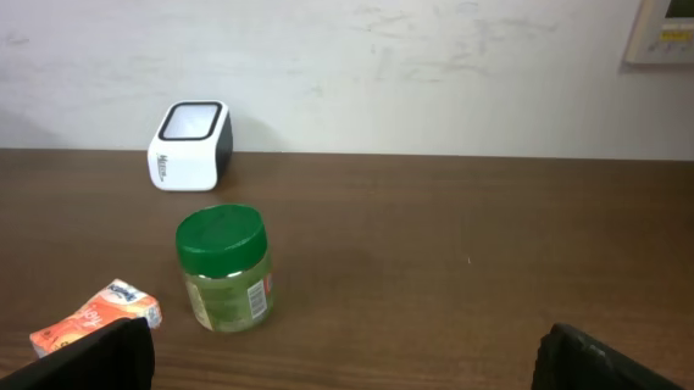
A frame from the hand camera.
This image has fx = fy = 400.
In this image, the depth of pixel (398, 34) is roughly 54.2 cm.
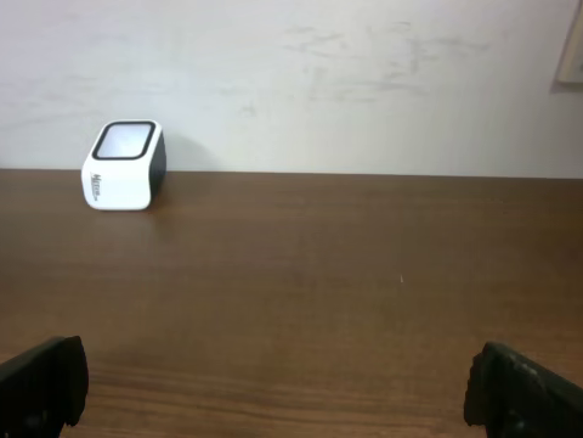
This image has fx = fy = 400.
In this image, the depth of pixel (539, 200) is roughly 55.5 cm.
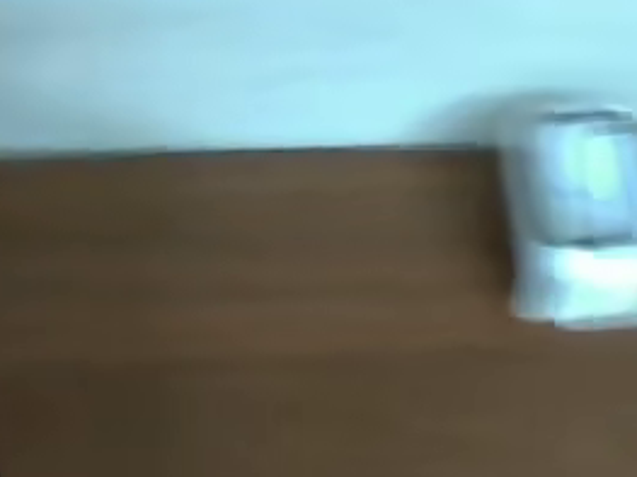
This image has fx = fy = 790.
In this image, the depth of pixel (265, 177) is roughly 56.3 cm.
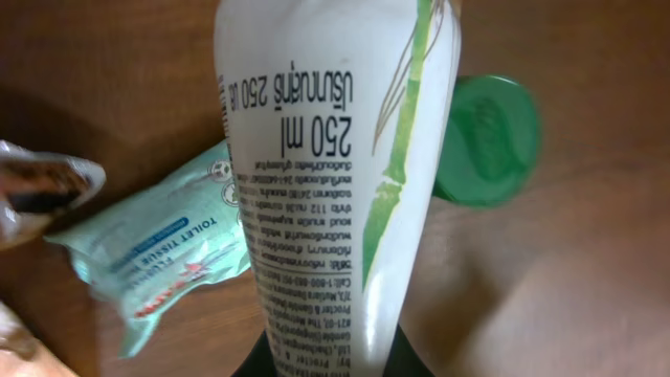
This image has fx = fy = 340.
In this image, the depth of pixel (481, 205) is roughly 17.6 cm.
